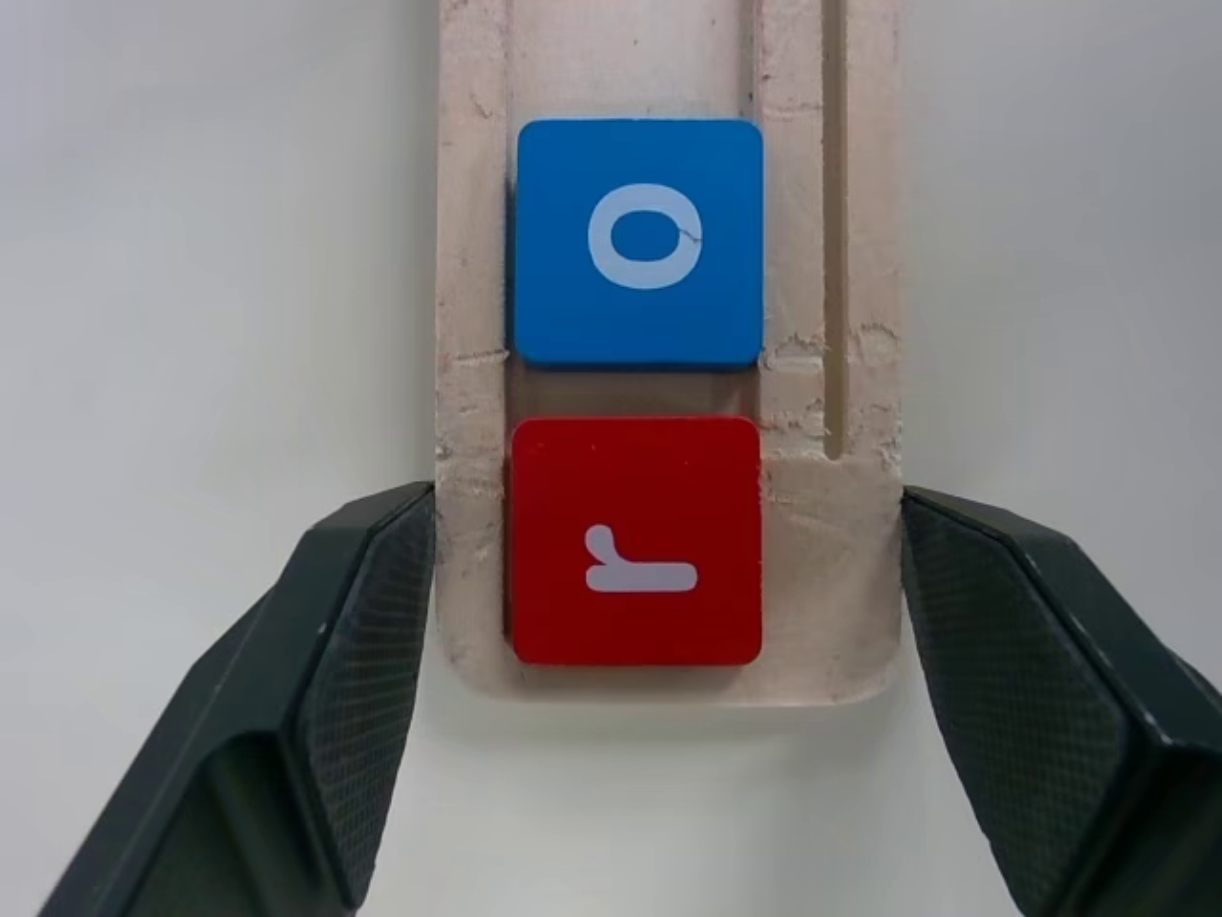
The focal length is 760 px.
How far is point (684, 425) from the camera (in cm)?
9.4
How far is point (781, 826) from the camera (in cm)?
11.0
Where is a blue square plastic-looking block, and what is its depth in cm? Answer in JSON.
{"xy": [638, 266], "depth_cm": 9.6}
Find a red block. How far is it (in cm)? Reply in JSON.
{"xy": [634, 511], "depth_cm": 9.4}
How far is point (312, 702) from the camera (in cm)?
6.1
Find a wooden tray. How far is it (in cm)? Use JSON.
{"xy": [804, 67], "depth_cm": 9.9}
